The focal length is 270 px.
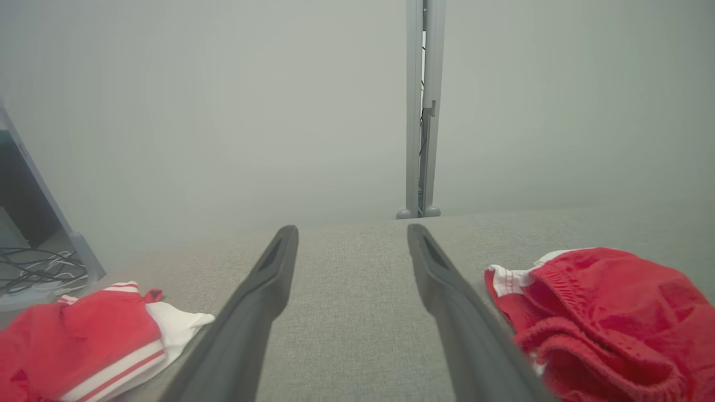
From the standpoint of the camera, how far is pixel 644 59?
0.55m

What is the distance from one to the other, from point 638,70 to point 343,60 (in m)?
0.64

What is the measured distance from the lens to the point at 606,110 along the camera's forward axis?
0.60m

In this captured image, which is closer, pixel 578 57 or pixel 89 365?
pixel 89 365

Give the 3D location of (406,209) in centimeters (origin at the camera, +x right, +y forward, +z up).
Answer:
(13.1, 72.8, 1.2)

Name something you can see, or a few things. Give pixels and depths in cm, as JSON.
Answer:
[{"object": "garment", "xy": [603, 312], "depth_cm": 17.4}]

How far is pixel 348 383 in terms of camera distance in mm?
200

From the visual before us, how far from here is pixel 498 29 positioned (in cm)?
53.6

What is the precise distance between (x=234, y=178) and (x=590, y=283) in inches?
27.58

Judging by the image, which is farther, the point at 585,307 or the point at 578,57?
the point at 578,57

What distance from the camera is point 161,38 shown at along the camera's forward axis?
543 mm

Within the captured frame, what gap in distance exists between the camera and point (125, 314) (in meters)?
0.23

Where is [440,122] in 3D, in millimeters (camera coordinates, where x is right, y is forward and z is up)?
(191, 627, 211)

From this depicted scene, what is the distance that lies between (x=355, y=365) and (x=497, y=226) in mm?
287

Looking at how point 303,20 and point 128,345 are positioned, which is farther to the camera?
point 303,20

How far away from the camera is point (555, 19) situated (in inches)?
20.62

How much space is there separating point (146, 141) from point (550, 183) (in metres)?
1.01

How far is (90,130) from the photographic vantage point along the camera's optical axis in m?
0.63
